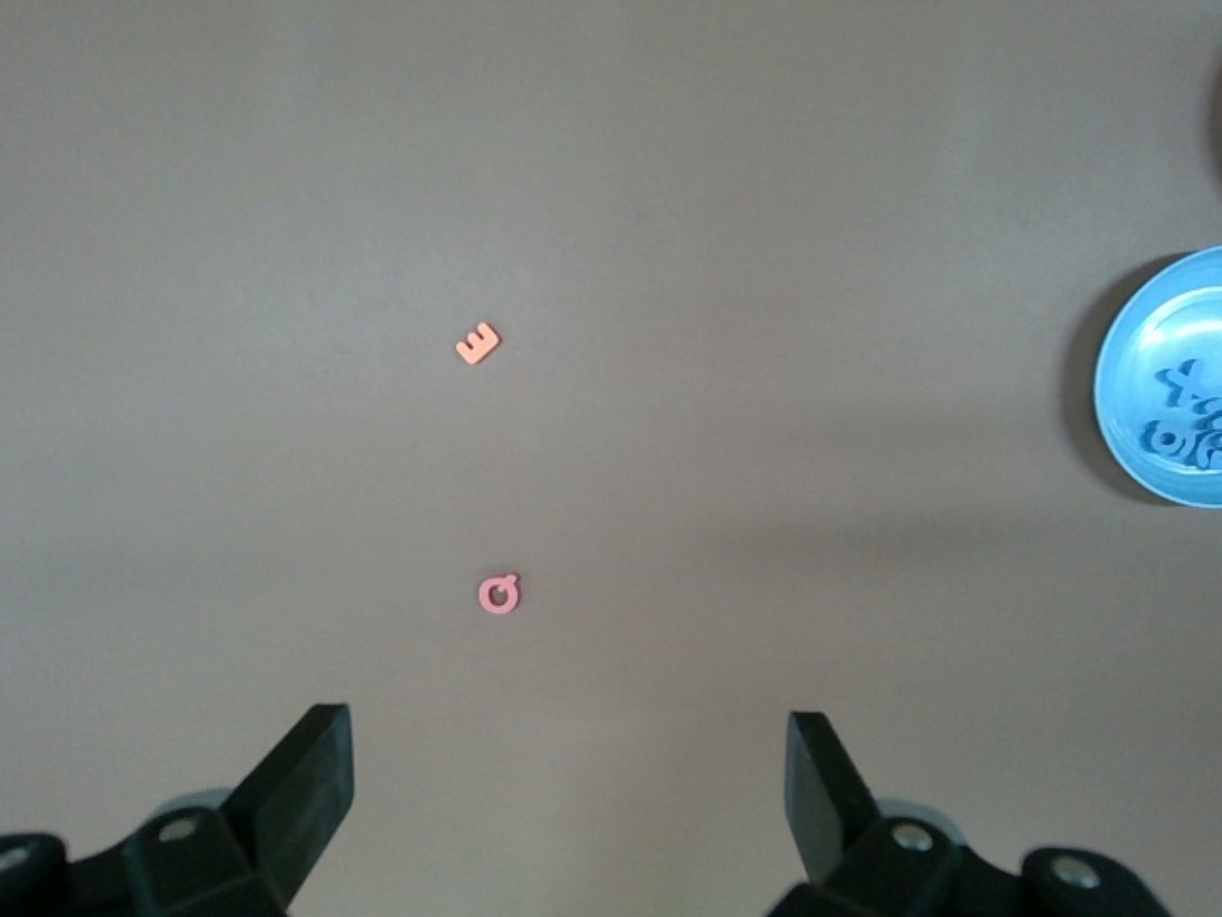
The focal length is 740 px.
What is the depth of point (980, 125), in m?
0.554
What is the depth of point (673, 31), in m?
0.557
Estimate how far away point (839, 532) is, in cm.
60.6
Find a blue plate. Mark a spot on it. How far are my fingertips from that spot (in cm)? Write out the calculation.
Where the fingertips would meet: at (570, 746), depth ≈ 16.4 cm
Blue plate: at (1142, 354), depth ≈ 56.7 cm
Forward = object depth - fingertip depth = 56.7 - 16.4 = 40.3 cm
Right of the fingertips ≈ 41.7 cm
Down from the fingertips ≈ -14.9 cm
Total distance = √(forward² + right² + down²) = √(40.3² + 41.7² + (-14.9)²) = 59.9 cm
